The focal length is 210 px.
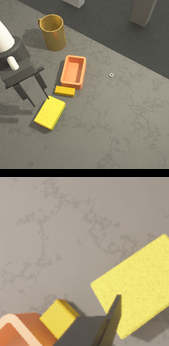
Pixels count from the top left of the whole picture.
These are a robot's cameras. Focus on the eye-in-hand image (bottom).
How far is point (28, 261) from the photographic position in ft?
0.90

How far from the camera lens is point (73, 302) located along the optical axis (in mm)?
246

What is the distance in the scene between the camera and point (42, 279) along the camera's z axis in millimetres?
264

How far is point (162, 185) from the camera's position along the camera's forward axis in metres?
0.23

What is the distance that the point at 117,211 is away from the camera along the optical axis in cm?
24.9

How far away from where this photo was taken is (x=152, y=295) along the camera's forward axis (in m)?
0.19

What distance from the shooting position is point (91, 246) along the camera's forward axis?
0.826 feet

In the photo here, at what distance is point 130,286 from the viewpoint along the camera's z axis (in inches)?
7.73
